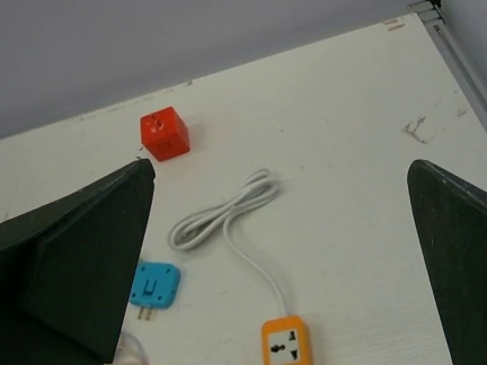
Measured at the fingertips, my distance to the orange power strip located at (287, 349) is 40.5 centimetres.
